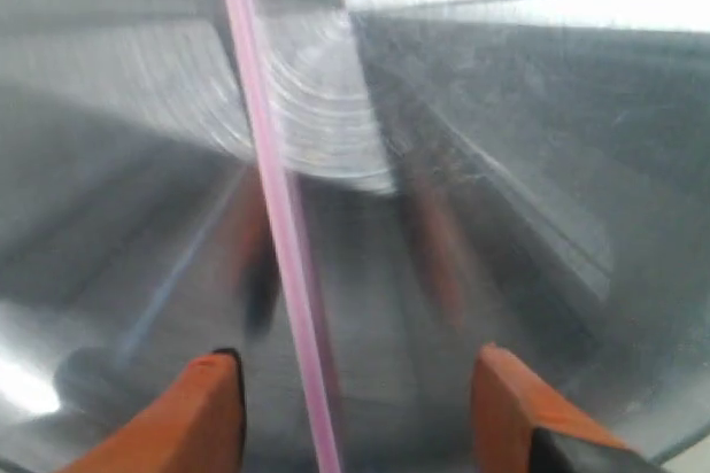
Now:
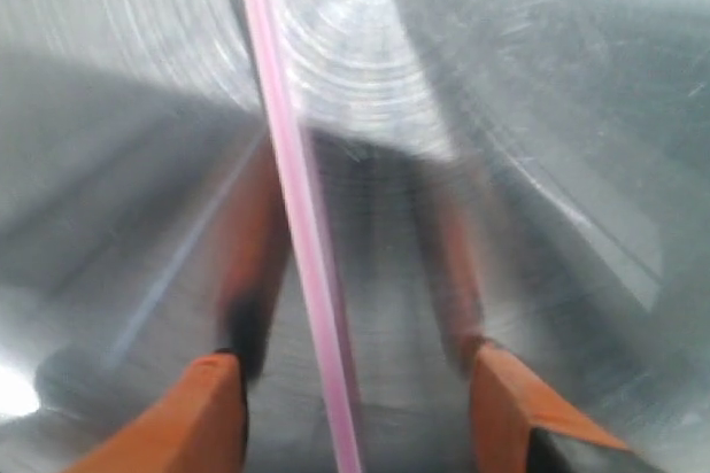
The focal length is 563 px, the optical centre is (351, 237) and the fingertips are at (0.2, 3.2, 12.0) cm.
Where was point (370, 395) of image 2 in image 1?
[353, 389]
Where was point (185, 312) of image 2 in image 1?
[186, 317]
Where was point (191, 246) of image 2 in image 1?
[188, 257]
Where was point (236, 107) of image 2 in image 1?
[227, 134]
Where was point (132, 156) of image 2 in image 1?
[136, 179]
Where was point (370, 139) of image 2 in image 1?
[343, 159]
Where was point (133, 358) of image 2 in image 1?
[141, 360]
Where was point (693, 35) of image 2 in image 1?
[616, 67]
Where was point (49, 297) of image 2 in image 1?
[63, 305]
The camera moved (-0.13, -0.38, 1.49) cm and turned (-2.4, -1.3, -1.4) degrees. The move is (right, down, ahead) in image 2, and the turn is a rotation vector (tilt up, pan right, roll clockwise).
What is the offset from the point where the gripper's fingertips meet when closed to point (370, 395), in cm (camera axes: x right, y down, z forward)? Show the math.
Same point in image 1: (353, 389)
Lens distortion: small
With the camera's turn undone = (353, 389) rotated by (2.4, 1.3, 1.4) degrees = (362, 364)
Shift in y = 364 - 395 = -31 px
Pixels from centre = 364 - 237 = 127 px
Depth = (focal length * move down - pixels from centre * move ahead) / shift = (563 * (-0.38) - 127 * 1.49) / (-31) = (-213.94 - 189.23) / (-31) = -403.17 / (-31) = 13.0 cm
Right of the camera = (x - centre x) * depth / focal length = (370 - 351) * 13.0 / 563 = 0.4 cm
Down from the camera = (y - centre y) * depth / focal length = (395 - 237) * 13.0 / 563 = 3.6 cm
From the fingertips = (right, down, depth) - fingertips = (0.4, 3.6, 13.0) - (0.2, 3.2, 12.0) = (0.2, 0.4, 1.0) cm
Is that point where the fingertips would close? maybe
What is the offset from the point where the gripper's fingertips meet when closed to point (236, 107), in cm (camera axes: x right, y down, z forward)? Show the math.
Same point in image 1: (227, 134)
Lens distortion: small
With the camera's turn undone = (227, 134) rotated by (2.4, 1.3, 1.4) degrees = (242, 107)
Shift in x = 242 - 236 = 6 px, too small to triangulate
Estimated depth ≈ 10.1 cm
Right of the camera = (x - centre x) * depth / focal length = (236 - 351) * 10.1 / 563 = -2.1 cm
Down from the camera = (y - centre y) * depth / focal length = (107 - 237) * 10.1 / 563 = -2.3 cm
From the fingertips = (right, down, depth) - fingertips = (-2.1, -2.3, 10.1) - (0.2, 3.2, 12.0) = (-2.3, -5.5, -1.9) cm
Is that point where the fingertips would close? no
